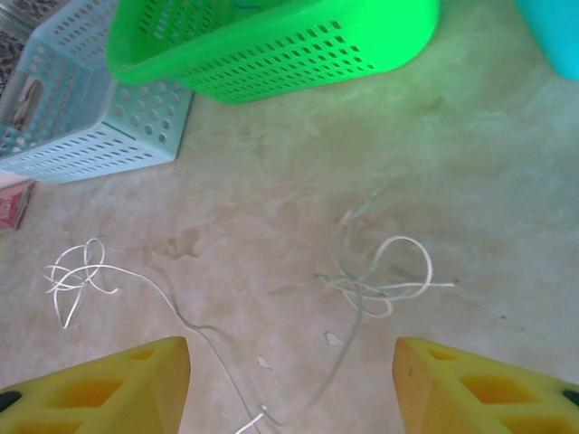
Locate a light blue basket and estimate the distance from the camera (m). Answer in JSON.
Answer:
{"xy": [82, 135], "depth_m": 0.304}

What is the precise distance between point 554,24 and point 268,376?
223mm

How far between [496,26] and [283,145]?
0.154 m

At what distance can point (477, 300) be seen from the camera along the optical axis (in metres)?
0.172

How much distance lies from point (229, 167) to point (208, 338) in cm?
13.8

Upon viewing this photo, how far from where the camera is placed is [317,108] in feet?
0.876

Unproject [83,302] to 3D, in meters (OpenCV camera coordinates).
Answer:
(-0.211, 0.084, 0.362)

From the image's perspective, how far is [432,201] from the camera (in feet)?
0.650

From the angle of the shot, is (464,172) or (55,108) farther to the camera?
(55,108)

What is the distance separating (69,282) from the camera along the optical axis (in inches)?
15.44

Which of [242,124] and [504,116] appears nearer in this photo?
[504,116]

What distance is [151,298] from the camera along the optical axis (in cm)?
30.5

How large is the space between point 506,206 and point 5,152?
0.552m

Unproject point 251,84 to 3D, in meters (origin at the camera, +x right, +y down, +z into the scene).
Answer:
(-0.029, -0.102, 0.265)

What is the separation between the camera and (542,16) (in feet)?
0.430

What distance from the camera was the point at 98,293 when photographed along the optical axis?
0.352 m

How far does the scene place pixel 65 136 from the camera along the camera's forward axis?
30.6 cm

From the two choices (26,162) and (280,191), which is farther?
(26,162)
